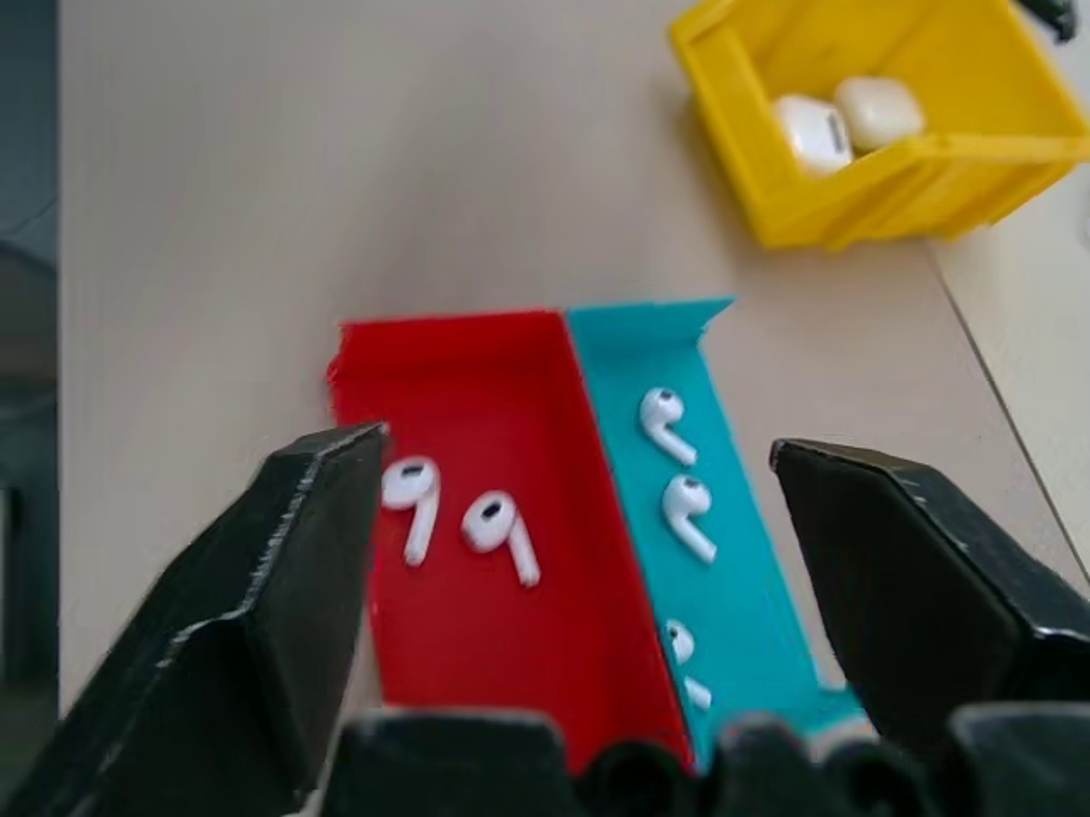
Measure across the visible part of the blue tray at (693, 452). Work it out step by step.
True size ≈ 14.7 cm
Edges: (648, 303), (771, 710)
Apparent size = √((771 - 648)² + (710 - 303)²) = 425 px
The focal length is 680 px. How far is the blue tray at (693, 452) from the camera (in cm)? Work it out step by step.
Depth = focal length · true size / apparent size = 680 · 14.7 / 425 = 23.5 cm
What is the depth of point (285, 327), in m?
0.22
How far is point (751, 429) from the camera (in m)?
0.28
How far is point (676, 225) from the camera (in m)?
0.31
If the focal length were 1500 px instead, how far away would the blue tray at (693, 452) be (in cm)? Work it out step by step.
Depth = focal length · true size / apparent size = 1500 · 14.7 / 425 = 51.9 cm
